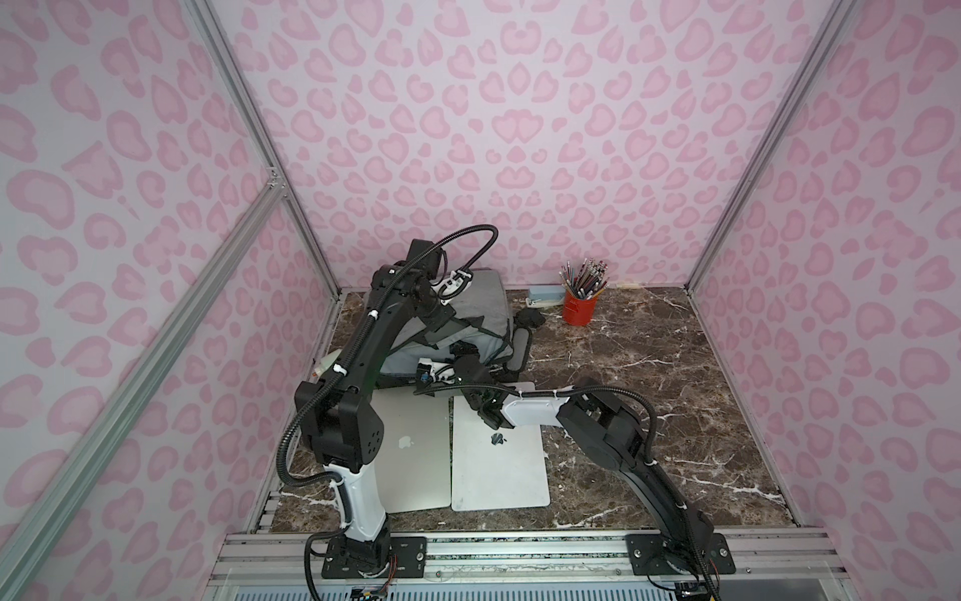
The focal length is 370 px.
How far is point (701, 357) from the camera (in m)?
1.060
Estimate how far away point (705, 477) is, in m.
0.852
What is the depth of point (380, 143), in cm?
91.9
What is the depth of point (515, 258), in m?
1.187
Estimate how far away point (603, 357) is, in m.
1.064
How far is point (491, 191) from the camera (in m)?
1.017
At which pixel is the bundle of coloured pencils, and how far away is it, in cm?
(591, 279), 104.2 cm
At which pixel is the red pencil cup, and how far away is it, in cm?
(575, 310), 108.3 cm
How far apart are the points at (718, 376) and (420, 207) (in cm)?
94.6
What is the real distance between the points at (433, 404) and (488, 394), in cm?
23.5
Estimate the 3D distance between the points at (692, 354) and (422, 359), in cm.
75.6
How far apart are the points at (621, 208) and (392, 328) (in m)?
0.783
